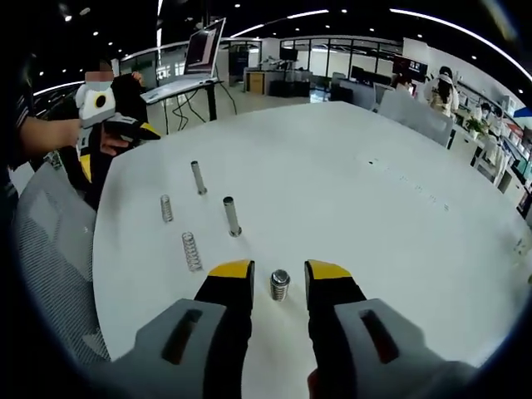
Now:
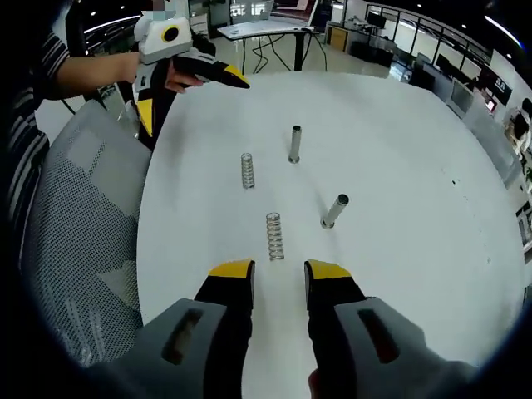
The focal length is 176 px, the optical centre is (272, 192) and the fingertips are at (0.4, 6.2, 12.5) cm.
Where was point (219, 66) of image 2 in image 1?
[137, 125]
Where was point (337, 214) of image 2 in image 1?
[234, 218]
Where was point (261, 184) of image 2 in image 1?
[178, 217]
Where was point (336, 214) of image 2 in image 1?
[234, 218]
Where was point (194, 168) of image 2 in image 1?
[129, 217]
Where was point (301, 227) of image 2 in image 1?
[213, 241]
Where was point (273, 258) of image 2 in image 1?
[193, 270]
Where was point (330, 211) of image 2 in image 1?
[229, 218]
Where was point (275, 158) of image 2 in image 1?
[187, 194]
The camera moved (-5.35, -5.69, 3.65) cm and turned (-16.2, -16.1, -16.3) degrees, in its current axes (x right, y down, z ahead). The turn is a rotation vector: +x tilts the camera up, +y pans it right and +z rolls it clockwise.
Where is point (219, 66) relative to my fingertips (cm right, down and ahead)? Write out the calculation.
In image 1: (137, 125)
Lens distortion: too large to triangulate
Estimated depth ≈ 19.4 cm
Right of the camera ≈ -7.5 cm
Down from the camera ≈ -17.6 cm
Offset = (right, down, depth) - fingertips = (-7.5, -17.6, 19.4) - (0.4, 6.2, 12.5) = (-7.9, -23.8, 6.9) cm
If I closed now, would that point be between the fingertips? no
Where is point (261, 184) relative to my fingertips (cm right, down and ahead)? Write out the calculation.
In image 1: (178, 217)
Lens distortion: noticeable, but triangulation still works here
Corrected for the turn = (178, 217) rotated by (16.2, 16.1, 16.3) degrees = (237, 149)
Disparity in y = 149 - 184 = -35 px
Pixels from centre = 149 - 192 = -43 px
Depth = (focal length · move down - pixels from centre · move ahead) / disparity = (176 · (-5.69) - (-43) · 3.65) / (-35) = (-1001.44 - (-156.95)) / (-35) = -844.49 / (-35) = 24.1 cm
Right of the camera = (x - centre x) · depth / focal length = (261 - 272) · 24.1 / 176 = -1.5 cm
Down from the camera = (y - centre y) · depth / focal length = (184 - 192) · 24.1 / 176 = -1.1 cm
Offset = (right, down, depth) - fingertips = (-1.5, -1.1, 24.1) - (0.4, 6.2, 12.5) = (-1.9, -7.3, 11.6) cm
If I closed now, would that point be between the fingertips? no
